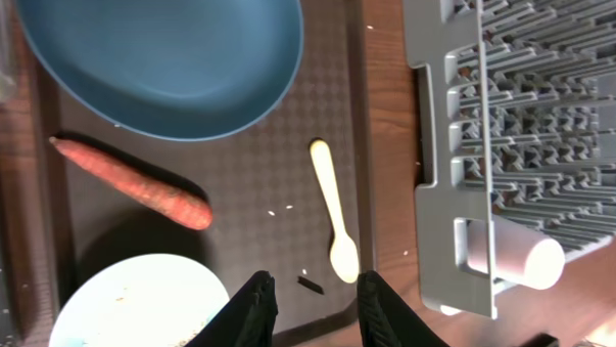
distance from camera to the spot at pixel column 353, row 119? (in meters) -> Approx. 0.380 m.
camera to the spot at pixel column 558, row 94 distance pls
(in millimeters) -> Approx. 557 mm.
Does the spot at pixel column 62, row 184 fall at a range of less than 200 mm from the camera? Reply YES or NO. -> NO.
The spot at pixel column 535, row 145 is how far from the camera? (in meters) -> Approx. 0.536 m.
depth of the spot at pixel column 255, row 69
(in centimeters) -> Approx. 31.3 cm.
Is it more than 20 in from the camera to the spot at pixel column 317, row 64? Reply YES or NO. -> NO.
